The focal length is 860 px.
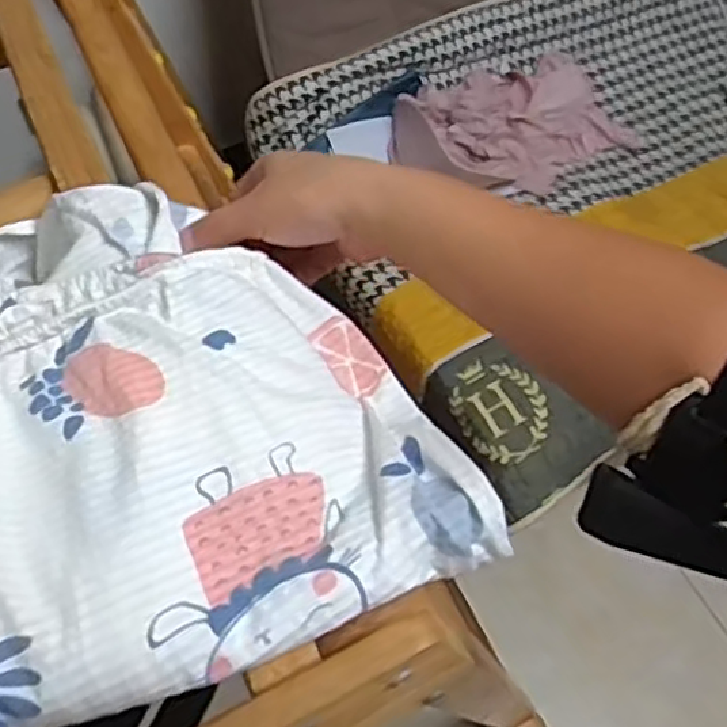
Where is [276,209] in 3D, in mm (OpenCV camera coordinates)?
(-43, -78, 419)

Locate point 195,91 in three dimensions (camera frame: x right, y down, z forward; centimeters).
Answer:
(-32.4, -52.7, 158.8)

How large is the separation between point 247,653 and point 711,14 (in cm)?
179.3

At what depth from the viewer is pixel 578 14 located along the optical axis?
5.275 ft

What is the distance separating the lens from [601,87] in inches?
65.66

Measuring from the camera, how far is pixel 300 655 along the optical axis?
1.113 feet

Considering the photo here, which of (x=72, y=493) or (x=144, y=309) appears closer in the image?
(x=72, y=493)

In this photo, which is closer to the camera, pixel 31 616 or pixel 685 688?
pixel 31 616

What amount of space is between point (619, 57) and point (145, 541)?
164.5 cm

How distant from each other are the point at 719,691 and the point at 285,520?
51.90 inches

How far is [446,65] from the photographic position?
1481 millimetres

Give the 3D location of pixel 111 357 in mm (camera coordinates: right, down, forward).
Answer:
(-107, -4, 367)

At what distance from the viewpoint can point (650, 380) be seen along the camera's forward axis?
0.356 metres

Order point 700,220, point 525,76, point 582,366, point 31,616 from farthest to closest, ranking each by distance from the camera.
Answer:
point 525,76
point 700,220
point 582,366
point 31,616

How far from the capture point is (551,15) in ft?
5.175

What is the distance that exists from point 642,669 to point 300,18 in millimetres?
1188

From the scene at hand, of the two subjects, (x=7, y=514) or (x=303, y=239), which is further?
(x=303, y=239)

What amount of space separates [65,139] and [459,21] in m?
1.167

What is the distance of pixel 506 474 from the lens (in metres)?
1.178

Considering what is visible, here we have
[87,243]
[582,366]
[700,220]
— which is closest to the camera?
[582,366]

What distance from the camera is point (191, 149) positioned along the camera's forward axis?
0.830 metres

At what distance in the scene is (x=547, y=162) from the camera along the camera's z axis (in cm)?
148.4

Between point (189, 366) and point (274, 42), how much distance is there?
108.1cm
